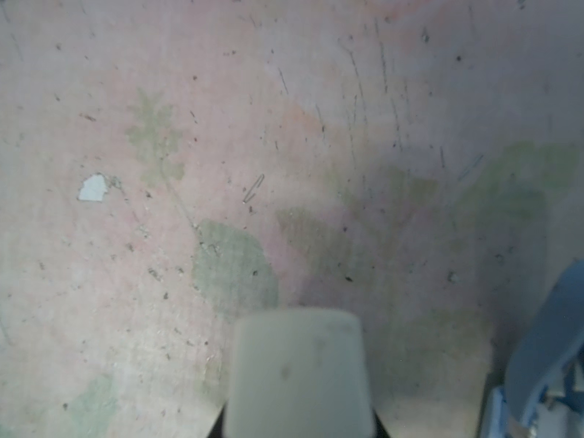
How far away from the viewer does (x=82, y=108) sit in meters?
0.098

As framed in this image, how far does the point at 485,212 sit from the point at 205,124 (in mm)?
115

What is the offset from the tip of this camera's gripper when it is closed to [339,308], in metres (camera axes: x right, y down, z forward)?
(0.020, -0.020, 0.007)

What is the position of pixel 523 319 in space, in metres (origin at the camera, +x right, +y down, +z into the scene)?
(0.095, 0.039, 0.099)

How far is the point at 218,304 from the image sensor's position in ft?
0.325

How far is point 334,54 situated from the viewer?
9.7cm

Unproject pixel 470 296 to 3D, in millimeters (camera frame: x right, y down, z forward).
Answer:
(72, 29, 98)

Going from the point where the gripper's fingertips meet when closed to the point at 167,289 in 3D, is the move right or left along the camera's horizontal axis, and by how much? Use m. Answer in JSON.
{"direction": "left", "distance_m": 0.050}

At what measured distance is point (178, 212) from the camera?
9.8 cm

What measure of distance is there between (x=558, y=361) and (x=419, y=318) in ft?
0.130

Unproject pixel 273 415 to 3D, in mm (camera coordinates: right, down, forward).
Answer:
(-5, 50, 65)

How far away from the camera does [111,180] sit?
98mm

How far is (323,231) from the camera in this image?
98 millimetres

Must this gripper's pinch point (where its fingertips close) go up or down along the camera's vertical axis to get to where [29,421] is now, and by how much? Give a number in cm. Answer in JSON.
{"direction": "down", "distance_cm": 2.5}

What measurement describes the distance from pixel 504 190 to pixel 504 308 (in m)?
0.045

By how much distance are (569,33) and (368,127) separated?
0.271 ft

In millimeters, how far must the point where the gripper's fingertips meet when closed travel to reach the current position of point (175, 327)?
49

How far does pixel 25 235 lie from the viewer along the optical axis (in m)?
0.099

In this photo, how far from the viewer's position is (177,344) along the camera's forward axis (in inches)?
3.92

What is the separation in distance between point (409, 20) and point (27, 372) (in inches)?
7.94

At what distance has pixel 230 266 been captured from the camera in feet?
0.324

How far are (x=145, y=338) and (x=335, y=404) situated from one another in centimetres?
7.9
